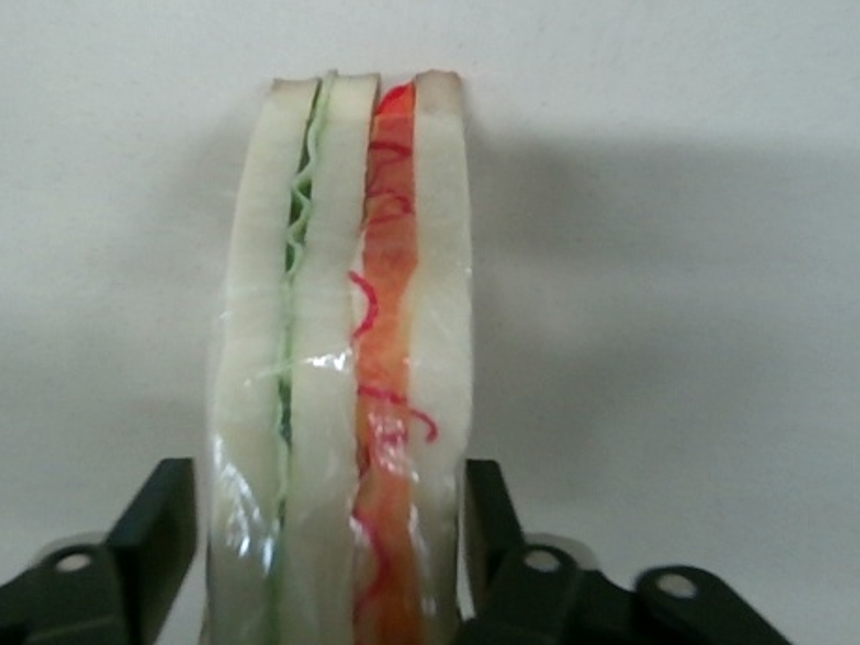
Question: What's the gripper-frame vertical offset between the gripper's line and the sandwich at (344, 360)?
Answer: Up 3.8 cm

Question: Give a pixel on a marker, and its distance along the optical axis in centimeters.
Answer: This image doesn't seem to have a marker in it.

